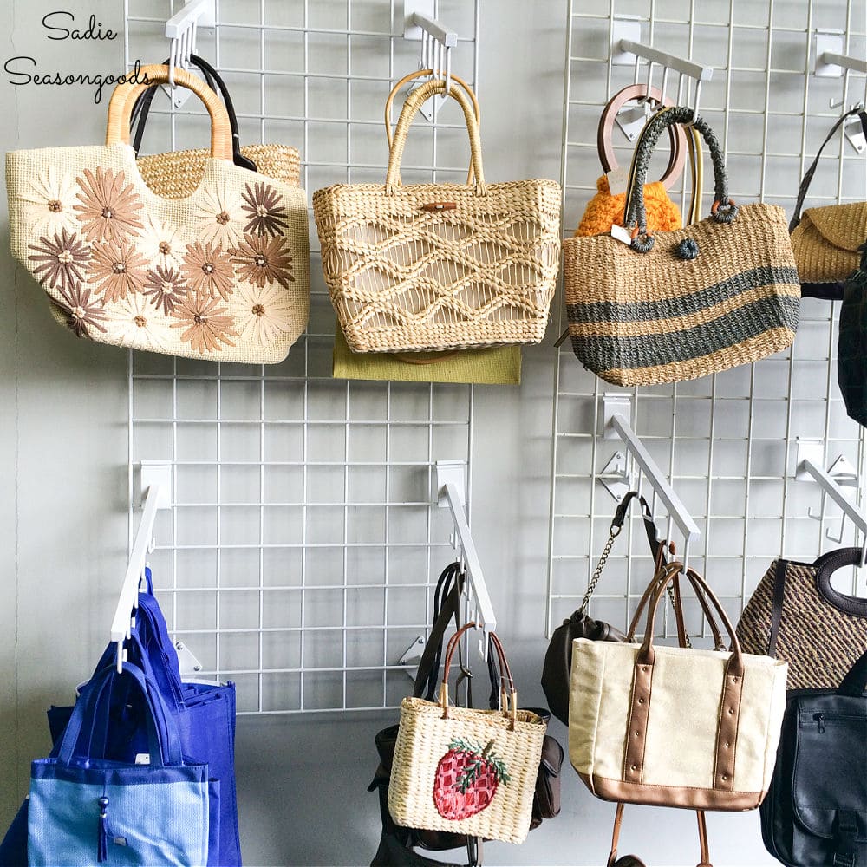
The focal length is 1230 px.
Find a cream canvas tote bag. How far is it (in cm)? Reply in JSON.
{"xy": [674, 717], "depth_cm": 175.1}
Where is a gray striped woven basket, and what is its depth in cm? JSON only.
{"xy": [682, 284], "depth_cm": 186.1}
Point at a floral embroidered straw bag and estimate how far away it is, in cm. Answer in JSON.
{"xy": [162, 245], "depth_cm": 181.0}
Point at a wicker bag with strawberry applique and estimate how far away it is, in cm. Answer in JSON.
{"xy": [466, 761], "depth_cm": 178.5}
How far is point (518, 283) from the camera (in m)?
1.835
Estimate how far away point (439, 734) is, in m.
1.783
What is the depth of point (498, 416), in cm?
212.6
